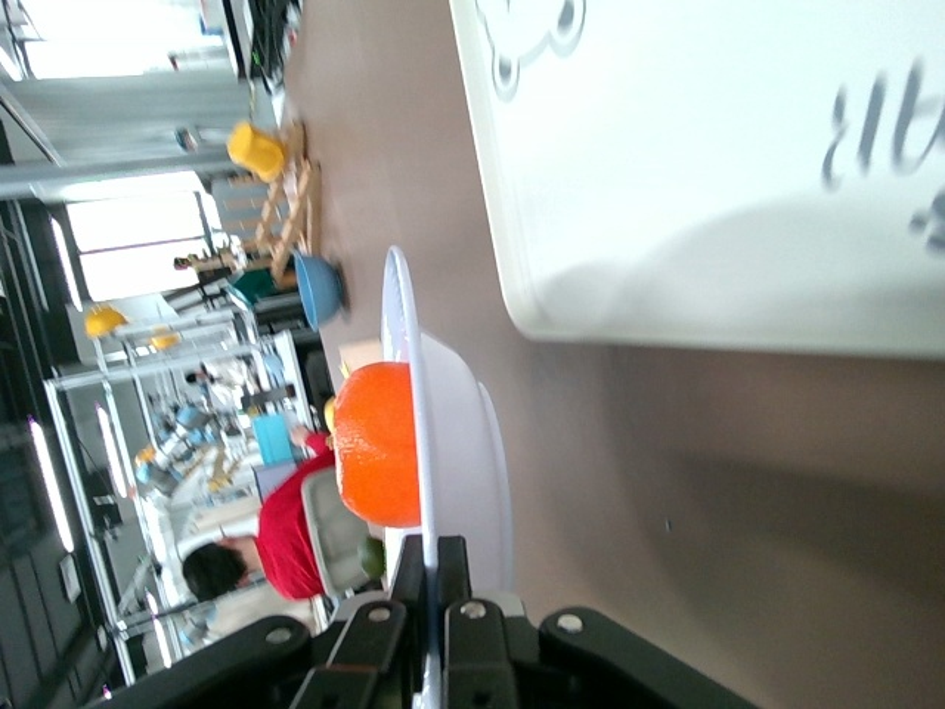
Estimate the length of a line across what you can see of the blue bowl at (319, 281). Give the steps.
Actual size ≈ 11.0 cm
Edges: (315, 257), (325, 321)
Apparent size = √((325 − 315)² + (321 − 257)²) = 65 px
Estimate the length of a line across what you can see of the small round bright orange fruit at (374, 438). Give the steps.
Actual size ≈ 5.7 cm
Edges: (369, 364), (381, 525)
Apparent size = √((381 − 369)² + (525 − 364)²) = 161 px
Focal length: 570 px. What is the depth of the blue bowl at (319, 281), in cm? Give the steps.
Distance = focal length × actual size ÷ apparent size = 570 × 11.0 ÷ 65 = 96.5 cm
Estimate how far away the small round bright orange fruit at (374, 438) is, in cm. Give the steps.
Distance = focal length × actual size ÷ apparent size = 570 × 5.7 ÷ 161 = 20.2 cm
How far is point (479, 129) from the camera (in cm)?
39.0
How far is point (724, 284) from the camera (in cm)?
24.2
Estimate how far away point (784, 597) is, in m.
0.253
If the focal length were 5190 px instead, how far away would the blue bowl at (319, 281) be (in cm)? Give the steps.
Distance = focal length × actual size ÷ apparent size = 5190 × 11.0 ÷ 65 = 878.3 cm
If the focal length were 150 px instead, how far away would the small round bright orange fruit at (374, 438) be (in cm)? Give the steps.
Distance = focal length × actual size ÷ apparent size = 150 × 5.7 ÷ 161 = 5.3 cm
